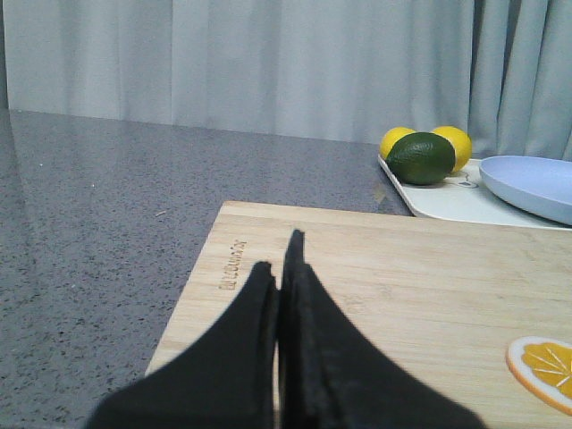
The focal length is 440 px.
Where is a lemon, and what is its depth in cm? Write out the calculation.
Position in the image: (458, 138)
Endpoints: (446, 126), (466, 163)
Size in the image = √((466 - 446)² + (163 - 126)²) = 42 px
Real size ≈ 5.9 cm
Depth = focal length · real size / size in the image = 440 · 5.9 / 42 = 61.8 cm
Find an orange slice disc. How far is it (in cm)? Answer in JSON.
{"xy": [539, 361], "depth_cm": 22.7}
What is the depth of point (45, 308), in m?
0.264
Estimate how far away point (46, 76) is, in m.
0.745
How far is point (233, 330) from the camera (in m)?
0.083
